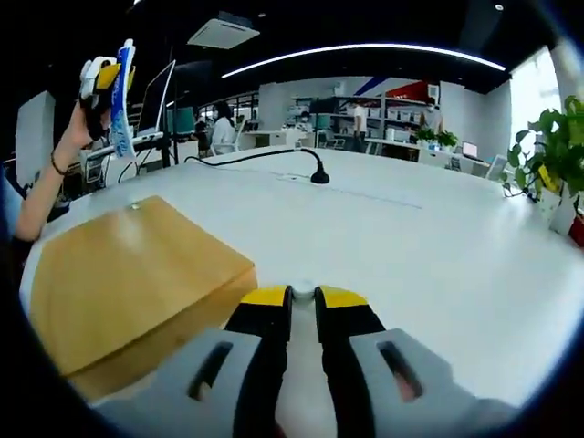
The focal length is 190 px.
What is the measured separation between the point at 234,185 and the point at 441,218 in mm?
370

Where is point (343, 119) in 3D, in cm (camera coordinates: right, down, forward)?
(114.7, -225.8, 476.2)

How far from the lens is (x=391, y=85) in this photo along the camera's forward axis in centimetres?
402.3

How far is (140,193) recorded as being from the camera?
12.55 inches

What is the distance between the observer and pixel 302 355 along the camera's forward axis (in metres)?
0.081

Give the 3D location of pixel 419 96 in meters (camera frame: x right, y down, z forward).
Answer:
(3.021, -2.754, 3.686)

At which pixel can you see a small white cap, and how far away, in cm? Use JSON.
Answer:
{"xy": [303, 289], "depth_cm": 11.1}

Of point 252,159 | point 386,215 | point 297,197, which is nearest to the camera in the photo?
point 386,215

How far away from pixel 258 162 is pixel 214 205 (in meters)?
0.341

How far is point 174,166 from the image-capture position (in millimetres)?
589

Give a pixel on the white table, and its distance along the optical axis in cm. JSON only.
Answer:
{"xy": [438, 255], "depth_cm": 15.8}

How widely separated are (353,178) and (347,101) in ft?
16.998

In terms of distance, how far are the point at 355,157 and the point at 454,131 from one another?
458.9cm

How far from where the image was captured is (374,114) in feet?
14.501

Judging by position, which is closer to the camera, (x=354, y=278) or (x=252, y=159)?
(x=354, y=278)

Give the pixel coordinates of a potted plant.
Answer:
(552, 155)

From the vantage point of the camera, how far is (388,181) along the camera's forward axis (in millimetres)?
421

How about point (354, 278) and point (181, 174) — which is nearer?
point (354, 278)

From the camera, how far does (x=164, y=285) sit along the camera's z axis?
8.5cm

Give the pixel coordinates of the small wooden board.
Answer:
(128, 283)

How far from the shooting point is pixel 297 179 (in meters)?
0.407
